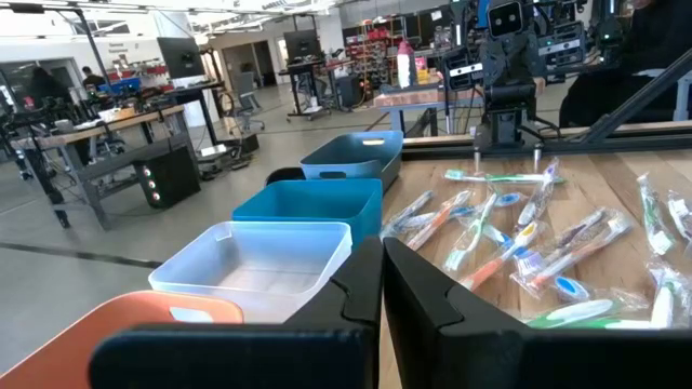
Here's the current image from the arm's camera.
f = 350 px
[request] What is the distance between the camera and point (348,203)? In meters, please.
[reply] 0.54
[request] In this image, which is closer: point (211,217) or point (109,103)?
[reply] point (211,217)
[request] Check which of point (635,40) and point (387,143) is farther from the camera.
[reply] point (635,40)
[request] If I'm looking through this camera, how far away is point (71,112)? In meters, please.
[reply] 3.21
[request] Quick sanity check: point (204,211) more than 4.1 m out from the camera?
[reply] no
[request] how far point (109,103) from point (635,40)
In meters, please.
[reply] 4.20
